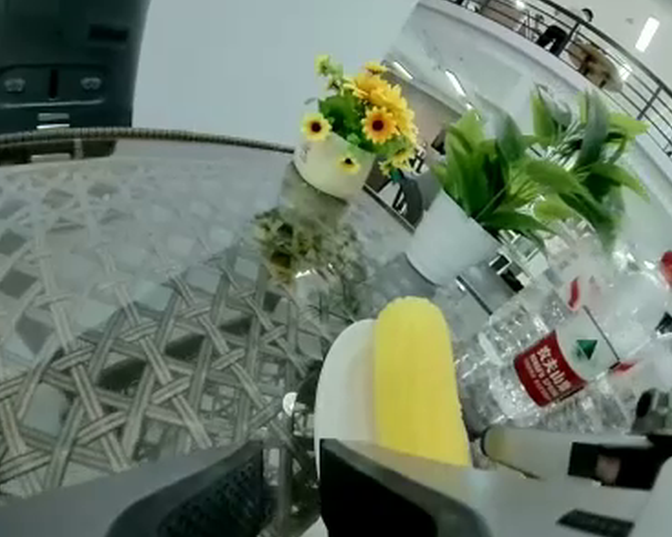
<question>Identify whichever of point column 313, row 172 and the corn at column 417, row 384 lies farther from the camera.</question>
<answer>point column 313, row 172</answer>
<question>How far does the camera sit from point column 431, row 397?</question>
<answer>134 millimeters</answer>
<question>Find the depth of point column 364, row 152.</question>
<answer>369 millimeters</answer>
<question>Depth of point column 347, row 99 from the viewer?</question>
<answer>321 millimeters</answer>
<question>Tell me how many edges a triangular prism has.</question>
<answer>A triangular prism has nine edges.</answer>
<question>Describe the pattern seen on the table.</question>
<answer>The table shows a criss-crossing woven lattice of greyish strips beneath a glossy, see-through top.</answer>
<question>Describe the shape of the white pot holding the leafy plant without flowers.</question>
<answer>A tapered round cup, wider at the top</answer>
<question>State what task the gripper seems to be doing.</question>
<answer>It seems to be picking up a yellow corn cob from a white dish, or placing it there.</answer>
